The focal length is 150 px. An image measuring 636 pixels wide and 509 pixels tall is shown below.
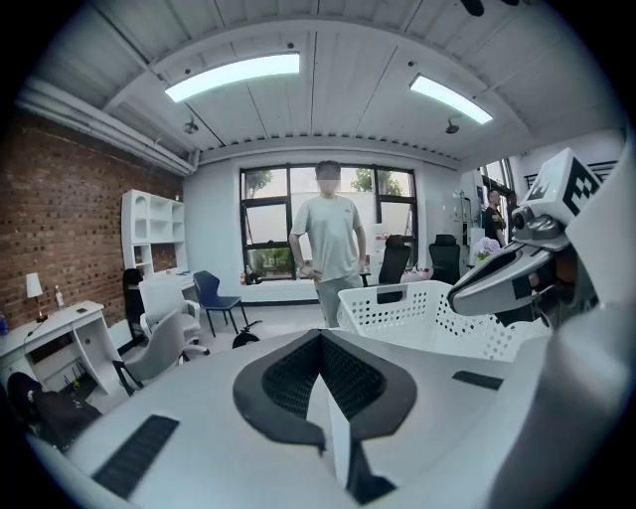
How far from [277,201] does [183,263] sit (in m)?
2.00

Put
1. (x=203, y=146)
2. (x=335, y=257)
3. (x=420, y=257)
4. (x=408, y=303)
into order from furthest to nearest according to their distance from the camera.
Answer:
(x=420, y=257) → (x=203, y=146) → (x=335, y=257) → (x=408, y=303)

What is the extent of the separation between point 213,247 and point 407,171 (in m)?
4.13

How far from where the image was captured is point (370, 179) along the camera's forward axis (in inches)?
105.92

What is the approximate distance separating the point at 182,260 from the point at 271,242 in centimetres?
163.5

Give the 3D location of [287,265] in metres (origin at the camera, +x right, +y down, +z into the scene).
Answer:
(-0.560, 0.165, 2.826)

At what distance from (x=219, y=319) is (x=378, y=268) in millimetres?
2624

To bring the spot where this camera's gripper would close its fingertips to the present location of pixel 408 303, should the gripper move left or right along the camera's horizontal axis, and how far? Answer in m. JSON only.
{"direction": "right", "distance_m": 0.189}

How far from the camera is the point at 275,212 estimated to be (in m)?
2.68

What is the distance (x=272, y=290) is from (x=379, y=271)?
5.917ft

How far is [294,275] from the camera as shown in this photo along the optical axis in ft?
9.04

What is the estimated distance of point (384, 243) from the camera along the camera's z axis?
223.8cm

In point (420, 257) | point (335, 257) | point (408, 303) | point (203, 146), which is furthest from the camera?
point (420, 257)

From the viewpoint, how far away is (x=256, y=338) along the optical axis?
110.3 centimetres

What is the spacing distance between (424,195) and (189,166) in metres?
4.32

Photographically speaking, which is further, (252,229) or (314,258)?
(252,229)

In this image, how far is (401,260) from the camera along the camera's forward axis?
1.57 meters

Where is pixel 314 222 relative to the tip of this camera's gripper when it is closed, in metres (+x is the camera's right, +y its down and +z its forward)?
(-0.028, -0.327, 1.039)

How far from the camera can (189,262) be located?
7.497 feet

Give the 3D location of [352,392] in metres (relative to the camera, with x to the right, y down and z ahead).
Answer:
(0.021, 0.081, 0.071)

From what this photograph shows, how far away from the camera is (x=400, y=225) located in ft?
9.45

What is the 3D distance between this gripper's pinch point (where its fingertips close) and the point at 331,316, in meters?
1.26

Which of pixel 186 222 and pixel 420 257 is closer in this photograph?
pixel 186 222

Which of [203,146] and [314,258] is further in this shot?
[203,146]

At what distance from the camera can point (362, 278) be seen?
79.79 inches

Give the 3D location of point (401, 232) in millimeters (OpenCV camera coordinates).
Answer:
(1789, -532, 2902)

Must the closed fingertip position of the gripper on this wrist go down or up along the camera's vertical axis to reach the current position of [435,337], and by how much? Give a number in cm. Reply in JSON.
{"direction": "down", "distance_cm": 12.7}
